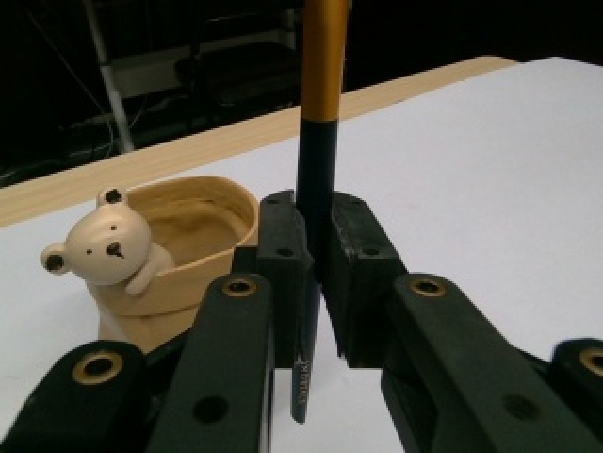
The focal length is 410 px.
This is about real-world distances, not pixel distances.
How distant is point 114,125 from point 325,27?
193.0 centimetres

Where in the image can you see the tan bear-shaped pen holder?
(168, 255)

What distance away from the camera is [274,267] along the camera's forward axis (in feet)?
0.256

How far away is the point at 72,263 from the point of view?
12.9 centimetres

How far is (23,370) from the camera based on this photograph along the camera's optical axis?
199mm

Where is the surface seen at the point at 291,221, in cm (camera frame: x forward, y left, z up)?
(9.2, 0.2, 0.1)

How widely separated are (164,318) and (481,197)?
256mm

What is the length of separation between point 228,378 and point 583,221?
319 mm

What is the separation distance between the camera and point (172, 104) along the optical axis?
2.008 meters

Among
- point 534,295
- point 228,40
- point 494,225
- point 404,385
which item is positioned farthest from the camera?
point 228,40

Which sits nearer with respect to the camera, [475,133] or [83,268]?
[83,268]

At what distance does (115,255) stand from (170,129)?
72.37 inches

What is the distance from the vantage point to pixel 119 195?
0.450 feet

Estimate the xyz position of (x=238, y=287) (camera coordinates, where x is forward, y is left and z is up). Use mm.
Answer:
(74, 12, -11)

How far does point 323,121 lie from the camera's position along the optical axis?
88 millimetres

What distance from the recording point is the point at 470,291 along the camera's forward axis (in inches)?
9.57

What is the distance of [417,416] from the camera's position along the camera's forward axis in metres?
0.070

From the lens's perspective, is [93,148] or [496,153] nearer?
[496,153]
